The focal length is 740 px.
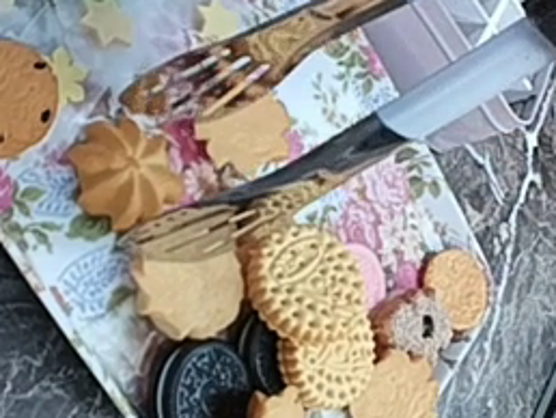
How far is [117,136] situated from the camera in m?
0.254

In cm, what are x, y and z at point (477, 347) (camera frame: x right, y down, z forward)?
(11.3, 7.7, 40.2)

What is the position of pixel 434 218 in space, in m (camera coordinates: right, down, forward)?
(0.082, 0.005, 0.386)

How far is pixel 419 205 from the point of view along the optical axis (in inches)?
15.07

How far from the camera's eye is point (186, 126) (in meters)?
0.290

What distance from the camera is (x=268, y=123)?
0.982ft

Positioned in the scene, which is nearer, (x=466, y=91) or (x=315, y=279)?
(x=466, y=91)

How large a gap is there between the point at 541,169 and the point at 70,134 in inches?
13.72

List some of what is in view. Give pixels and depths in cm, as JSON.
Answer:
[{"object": "tan cookie", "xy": [248, 136], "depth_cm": 29.2}, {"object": "floral tray", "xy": [31, 255], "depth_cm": 23.9}, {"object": "cookies", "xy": [307, 283], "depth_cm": 27.6}]

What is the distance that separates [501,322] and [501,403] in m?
0.047

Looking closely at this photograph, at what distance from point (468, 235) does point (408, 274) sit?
44 millimetres

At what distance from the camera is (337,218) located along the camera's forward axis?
0.339 m

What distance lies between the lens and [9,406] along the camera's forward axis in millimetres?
227

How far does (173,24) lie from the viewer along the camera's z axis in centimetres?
29.6

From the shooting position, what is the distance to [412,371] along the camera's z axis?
1.059ft

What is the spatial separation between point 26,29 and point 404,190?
0.687 ft

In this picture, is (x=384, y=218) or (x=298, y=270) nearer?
(x=298, y=270)
